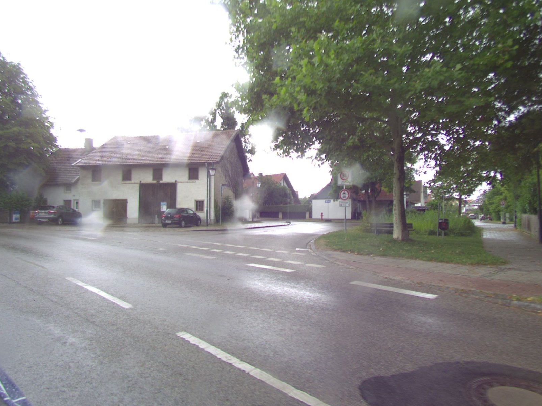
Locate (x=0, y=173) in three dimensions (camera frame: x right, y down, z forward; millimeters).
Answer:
(-21678, -2343, 26332)

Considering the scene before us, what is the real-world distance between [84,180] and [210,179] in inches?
490

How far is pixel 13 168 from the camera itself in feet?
87.6

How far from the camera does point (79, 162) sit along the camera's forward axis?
1354 inches

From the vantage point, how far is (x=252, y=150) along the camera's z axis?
41.0 metres

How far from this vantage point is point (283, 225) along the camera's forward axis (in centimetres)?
3094

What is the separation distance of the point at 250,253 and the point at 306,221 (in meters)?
35.5

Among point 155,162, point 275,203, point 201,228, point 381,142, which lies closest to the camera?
point 381,142

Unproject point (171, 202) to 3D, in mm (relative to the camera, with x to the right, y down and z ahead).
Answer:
(-8704, -33, 29257)

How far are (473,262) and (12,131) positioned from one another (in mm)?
31054

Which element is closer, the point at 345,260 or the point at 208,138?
the point at 345,260

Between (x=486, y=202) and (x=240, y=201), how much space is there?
54.2 metres

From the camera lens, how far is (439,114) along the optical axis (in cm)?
823

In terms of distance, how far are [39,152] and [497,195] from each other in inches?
2537

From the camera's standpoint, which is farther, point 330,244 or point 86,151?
point 86,151

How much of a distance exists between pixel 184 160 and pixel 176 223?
6.95 m

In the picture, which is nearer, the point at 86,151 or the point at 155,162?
the point at 155,162

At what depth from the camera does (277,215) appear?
51.4 m

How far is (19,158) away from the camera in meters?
27.1

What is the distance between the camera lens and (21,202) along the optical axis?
27.1 metres

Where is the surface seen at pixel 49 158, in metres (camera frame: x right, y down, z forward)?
(-24.04, -4.65, 35.79)

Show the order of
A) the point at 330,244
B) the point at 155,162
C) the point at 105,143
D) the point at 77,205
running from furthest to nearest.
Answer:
1. the point at 105,143
2. the point at 77,205
3. the point at 155,162
4. the point at 330,244

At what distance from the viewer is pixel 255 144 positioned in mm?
42331
